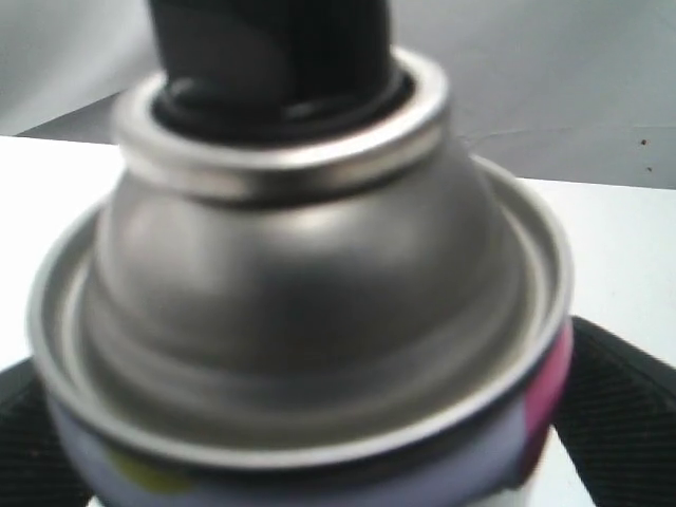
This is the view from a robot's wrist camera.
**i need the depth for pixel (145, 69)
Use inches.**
The depth of pixel (145, 69) is 13.1 inches.

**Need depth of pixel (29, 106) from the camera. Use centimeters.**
The estimated depth of pixel (29, 106) from the camera is 30.8 centimeters.

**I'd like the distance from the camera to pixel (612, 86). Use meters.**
Pixel (612, 86) appears at a camera distance of 0.281 meters.

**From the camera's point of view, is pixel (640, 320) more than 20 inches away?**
no

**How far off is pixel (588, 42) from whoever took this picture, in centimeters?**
The range from the camera to pixel (588, 42) is 31.5 centimeters.

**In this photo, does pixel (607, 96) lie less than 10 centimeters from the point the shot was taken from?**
no

